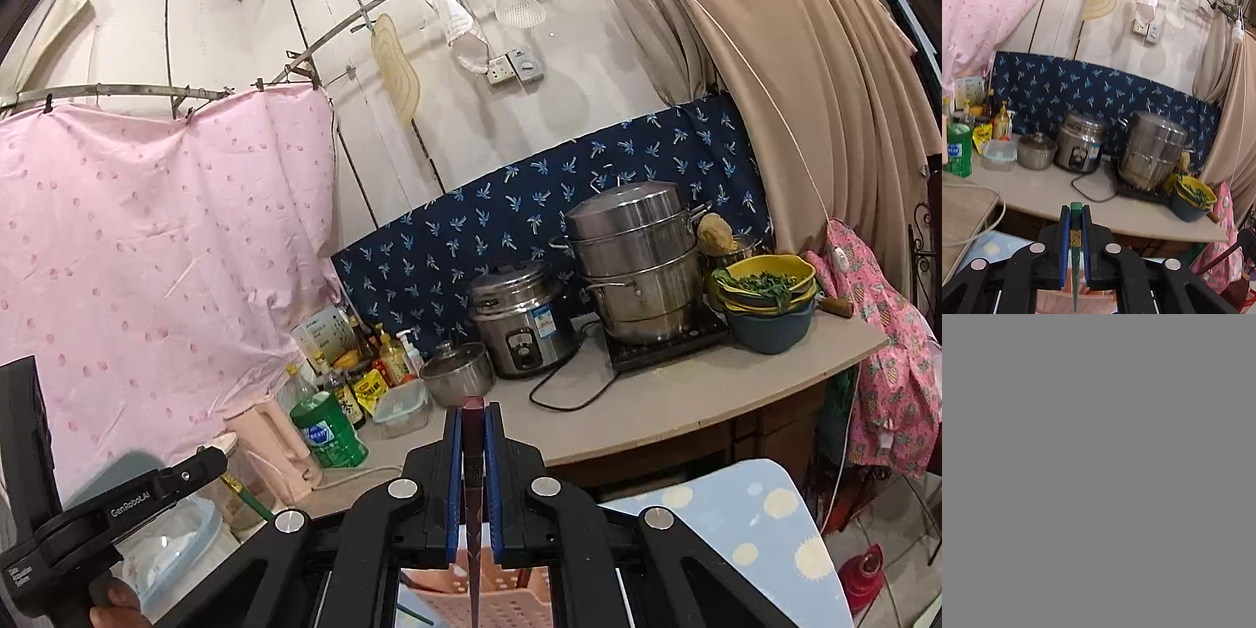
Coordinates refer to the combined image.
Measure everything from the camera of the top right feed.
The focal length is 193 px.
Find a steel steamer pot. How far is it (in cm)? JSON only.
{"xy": [1153, 151], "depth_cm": 74.2}
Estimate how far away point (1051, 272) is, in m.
0.065
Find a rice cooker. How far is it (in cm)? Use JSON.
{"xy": [1079, 148], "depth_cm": 84.7}
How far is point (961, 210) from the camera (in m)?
0.477
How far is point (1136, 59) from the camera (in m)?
1.016
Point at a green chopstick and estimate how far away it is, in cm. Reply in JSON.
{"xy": [1075, 258], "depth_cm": 11.7}
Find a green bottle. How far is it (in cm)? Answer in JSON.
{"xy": [959, 150], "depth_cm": 58.7}
